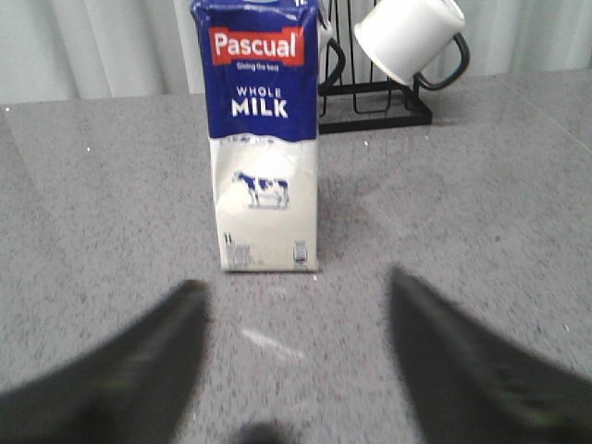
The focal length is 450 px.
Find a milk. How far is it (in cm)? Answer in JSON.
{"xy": [257, 43], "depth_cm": 26.2}
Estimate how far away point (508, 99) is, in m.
0.623
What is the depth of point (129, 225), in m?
0.415
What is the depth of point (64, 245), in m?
0.394
